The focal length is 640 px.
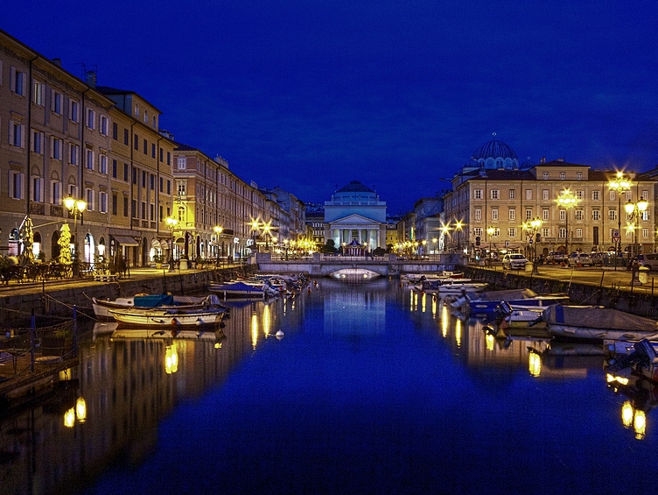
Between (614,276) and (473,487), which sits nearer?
(473,487)

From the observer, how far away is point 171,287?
4658 centimetres

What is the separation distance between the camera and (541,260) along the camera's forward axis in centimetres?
7528

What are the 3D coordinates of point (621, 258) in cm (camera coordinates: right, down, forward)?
(3230, 116, 7021)

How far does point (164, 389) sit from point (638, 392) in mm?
13173

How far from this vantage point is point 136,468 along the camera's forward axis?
11315 millimetres

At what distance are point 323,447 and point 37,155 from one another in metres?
35.7

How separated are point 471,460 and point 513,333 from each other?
21.2 m

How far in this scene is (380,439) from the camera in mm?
13138

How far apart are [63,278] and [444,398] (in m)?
29.0

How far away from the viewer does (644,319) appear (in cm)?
2504

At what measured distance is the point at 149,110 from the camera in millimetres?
67730

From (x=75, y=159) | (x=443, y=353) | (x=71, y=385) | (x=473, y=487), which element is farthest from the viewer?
(x=75, y=159)

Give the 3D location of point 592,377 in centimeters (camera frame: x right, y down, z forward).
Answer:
(833, 409, 2003)

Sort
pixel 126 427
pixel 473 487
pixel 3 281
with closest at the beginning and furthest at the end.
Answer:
pixel 473 487, pixel 126 427, pixel 3 281

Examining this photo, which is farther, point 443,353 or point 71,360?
point 443,353

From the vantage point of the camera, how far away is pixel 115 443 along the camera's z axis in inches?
501

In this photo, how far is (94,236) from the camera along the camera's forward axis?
51187 mm

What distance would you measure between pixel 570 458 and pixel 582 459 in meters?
0.20

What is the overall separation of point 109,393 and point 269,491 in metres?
8.57

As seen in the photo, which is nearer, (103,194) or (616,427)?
(616,427)

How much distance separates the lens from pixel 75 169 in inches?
1876

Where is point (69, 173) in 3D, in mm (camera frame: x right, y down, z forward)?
(-18608, -5332, 46510)
